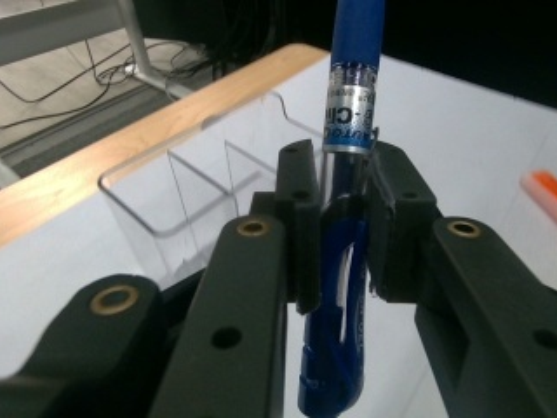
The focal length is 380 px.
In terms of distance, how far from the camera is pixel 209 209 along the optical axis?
0.613 ft

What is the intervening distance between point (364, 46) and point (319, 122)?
12.61 inches

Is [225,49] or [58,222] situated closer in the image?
[58,222]

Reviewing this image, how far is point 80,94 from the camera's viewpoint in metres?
1.764

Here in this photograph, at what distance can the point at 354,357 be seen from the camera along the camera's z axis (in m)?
0.102

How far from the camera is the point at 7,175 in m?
1.310

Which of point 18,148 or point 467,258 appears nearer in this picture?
point 467,258

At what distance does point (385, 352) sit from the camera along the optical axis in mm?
231

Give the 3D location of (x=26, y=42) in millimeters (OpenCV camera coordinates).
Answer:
(-917, -610, 1463)

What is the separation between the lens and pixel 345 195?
0.102 m

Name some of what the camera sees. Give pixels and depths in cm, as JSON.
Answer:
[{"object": "pen", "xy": [347, 105], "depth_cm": 10.4}, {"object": "organizer", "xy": [195, 175], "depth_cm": 22.0}]

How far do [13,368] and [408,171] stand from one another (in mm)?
260

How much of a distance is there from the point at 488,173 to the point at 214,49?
172.9cm

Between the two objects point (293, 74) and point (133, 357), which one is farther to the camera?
point (293, 74)

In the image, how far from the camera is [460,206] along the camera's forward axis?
1.045 ft

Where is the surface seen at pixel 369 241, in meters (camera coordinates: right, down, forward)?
(0.024, 0.008, 0.098)

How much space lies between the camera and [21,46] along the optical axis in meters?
1.456

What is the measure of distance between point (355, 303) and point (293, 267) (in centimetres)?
2.7
